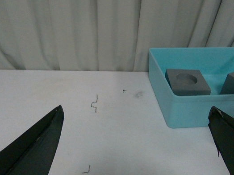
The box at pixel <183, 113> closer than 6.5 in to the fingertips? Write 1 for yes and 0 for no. 0
